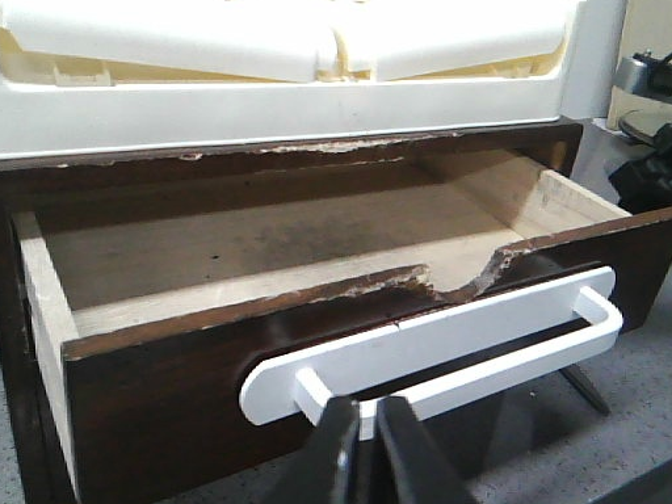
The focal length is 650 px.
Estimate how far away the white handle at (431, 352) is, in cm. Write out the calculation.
Real size ≈ 3.8 cm
Edges: (421, 317), (447, 409)
Size in pixels = √((447 - 421)² + (409 - 317)²) = 96 px
Distance = focal length × real size / size in pixels = 650 × 3.8 / 96 = 25.7 cm
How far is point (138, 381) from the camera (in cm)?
20.3
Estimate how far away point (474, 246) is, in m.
0.43
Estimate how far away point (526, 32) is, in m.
0.37
